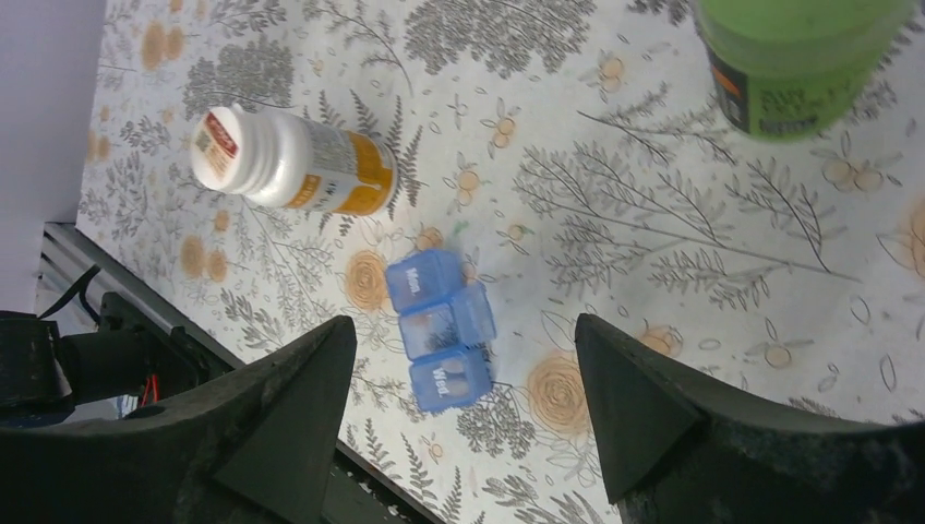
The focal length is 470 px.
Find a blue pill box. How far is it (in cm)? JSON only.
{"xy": [451, 379], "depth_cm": 25.2}
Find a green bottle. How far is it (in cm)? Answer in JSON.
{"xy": [794, 49], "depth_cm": 10.7}
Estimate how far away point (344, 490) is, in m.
0.326
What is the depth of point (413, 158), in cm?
29.3
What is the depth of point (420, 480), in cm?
29.2
